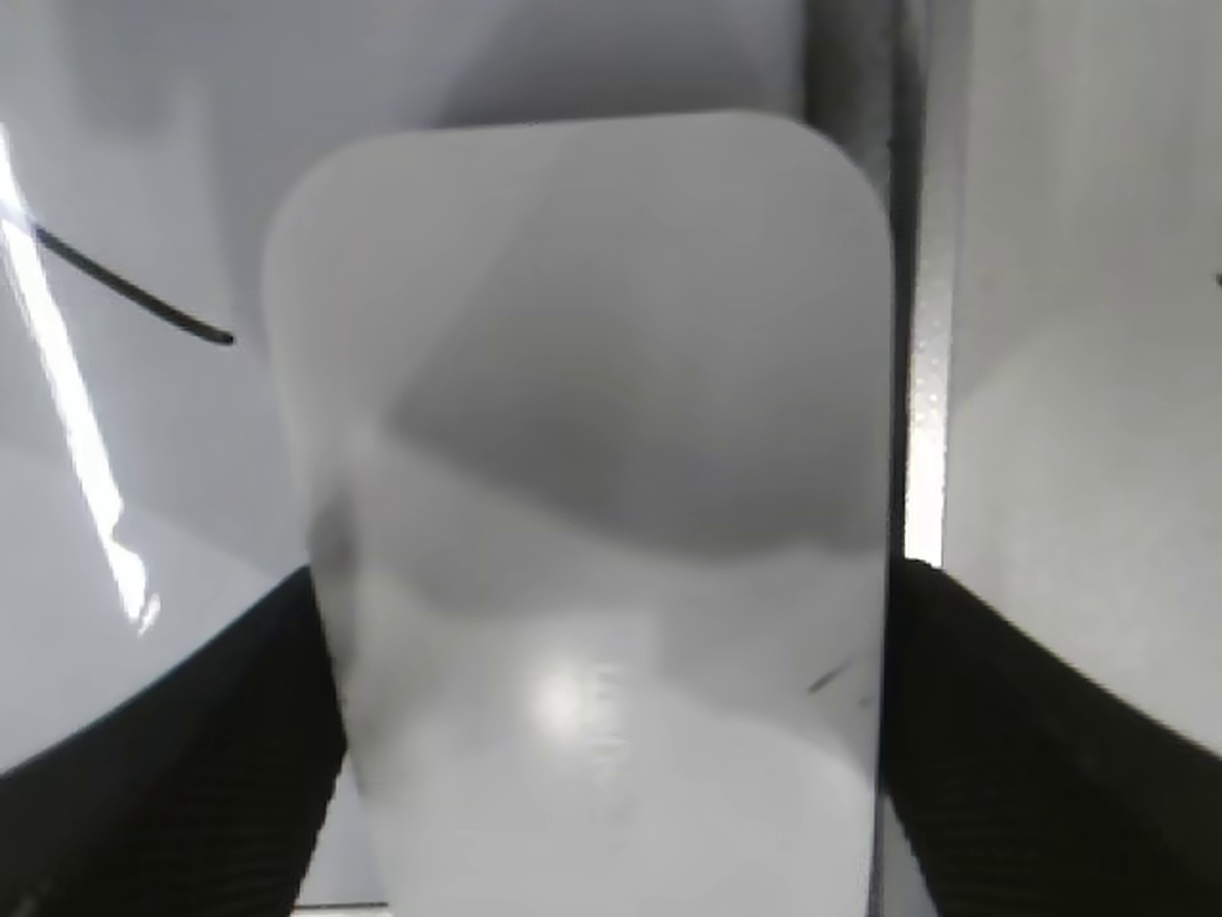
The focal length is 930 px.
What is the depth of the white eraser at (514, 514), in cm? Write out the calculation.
Actual span ≈ 5.9 cm
Edges: (310, 514), (884, 514)
Span in pixels = 884 - 310 = 574 px
Depth = focal length · actual span / span in pixels = 930 · 5.9 / 574 = 9.6 cm
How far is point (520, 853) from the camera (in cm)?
11.3
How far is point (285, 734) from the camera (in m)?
0.099
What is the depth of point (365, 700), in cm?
10.5
